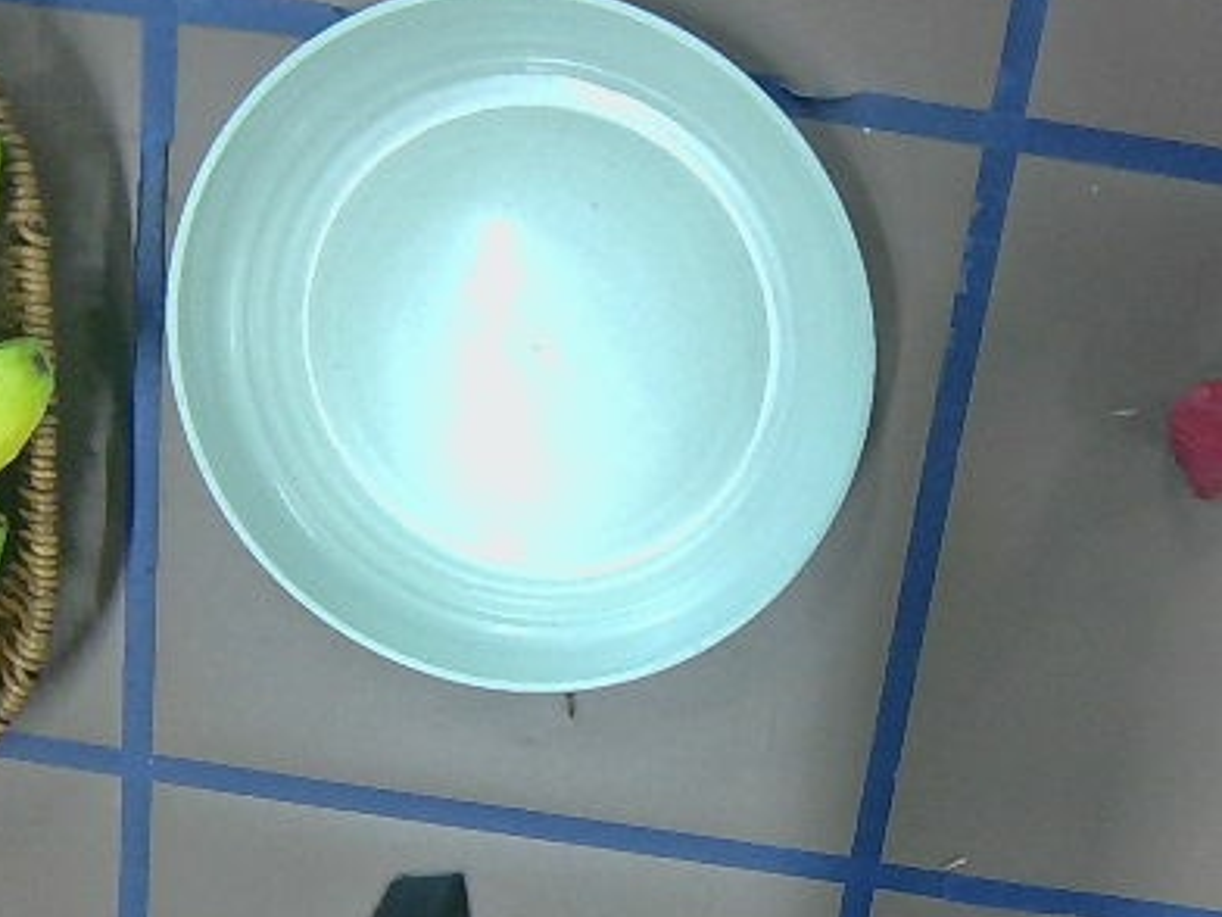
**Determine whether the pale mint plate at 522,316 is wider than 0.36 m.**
no

